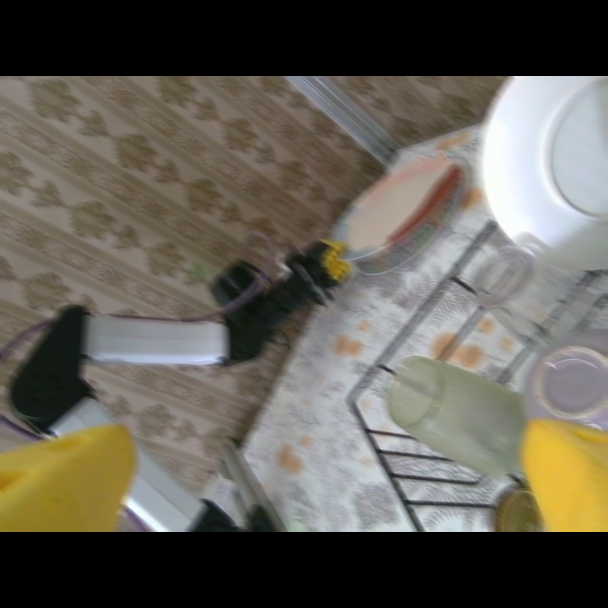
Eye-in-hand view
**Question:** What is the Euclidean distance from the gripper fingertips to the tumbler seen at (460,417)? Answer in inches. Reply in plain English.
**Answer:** 8.9 in in a straight line.

